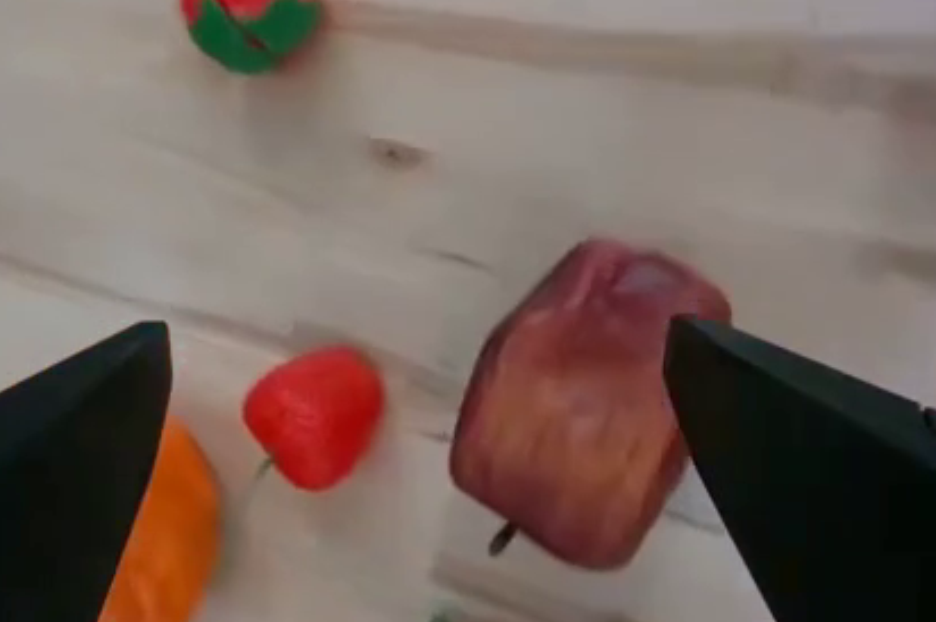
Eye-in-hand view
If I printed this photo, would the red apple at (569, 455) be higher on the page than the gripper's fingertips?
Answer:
No.
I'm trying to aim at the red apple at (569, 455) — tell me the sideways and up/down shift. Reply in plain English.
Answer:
You'd go 3.4 centimetres to the right and 4.7 centimetres down.
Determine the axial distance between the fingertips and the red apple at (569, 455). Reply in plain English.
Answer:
Approximately 4.0 centimetres.
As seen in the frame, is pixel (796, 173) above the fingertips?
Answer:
Yes.
